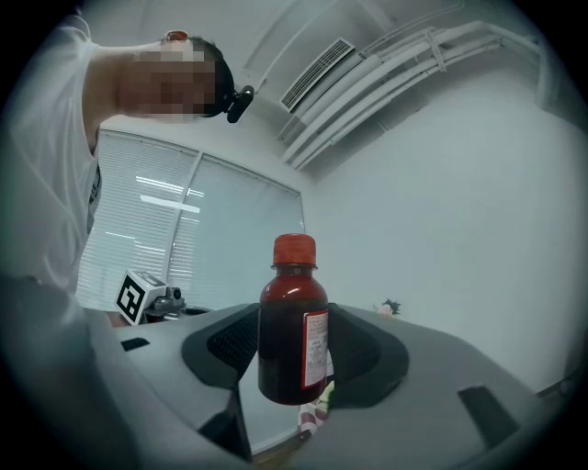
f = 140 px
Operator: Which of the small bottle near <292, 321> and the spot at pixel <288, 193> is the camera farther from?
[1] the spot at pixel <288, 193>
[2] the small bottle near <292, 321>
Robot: 1
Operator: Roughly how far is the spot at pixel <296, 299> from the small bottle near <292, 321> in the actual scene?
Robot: 1.4cm.
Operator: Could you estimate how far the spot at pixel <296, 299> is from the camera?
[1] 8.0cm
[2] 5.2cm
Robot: 1
